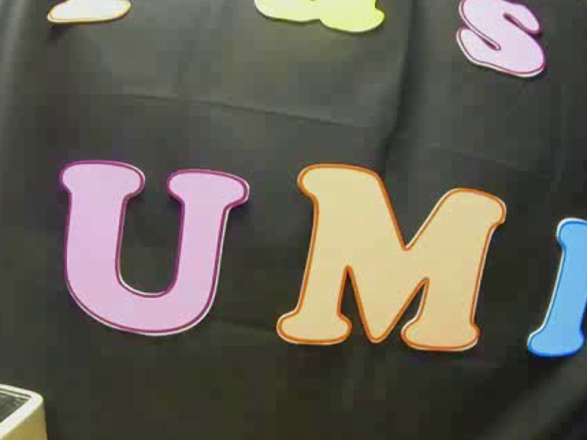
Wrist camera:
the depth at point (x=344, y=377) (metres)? 0.632
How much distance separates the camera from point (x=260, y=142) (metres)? 0.648
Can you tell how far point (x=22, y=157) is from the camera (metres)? 0.622
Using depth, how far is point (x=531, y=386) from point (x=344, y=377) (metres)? 0.365
